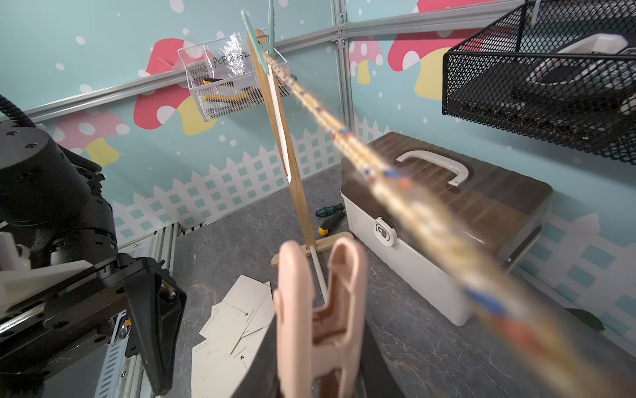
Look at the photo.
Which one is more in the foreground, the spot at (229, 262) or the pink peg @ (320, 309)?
the pink peg @ (320, 309)

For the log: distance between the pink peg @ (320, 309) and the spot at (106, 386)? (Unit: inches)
24.9in

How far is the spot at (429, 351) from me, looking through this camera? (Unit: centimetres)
38.5cm

